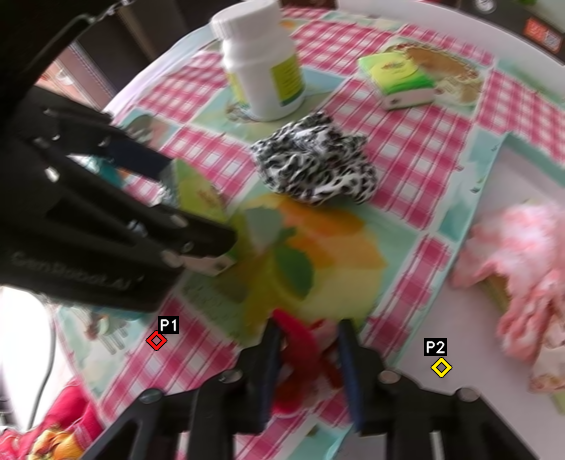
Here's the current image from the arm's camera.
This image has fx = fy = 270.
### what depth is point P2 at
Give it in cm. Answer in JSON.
{"answer_cm": 10.5}

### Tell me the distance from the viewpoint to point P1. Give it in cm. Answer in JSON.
{"answer_cm": 15.7}

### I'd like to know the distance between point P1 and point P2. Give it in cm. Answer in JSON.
{"answer_cm": 17.8}

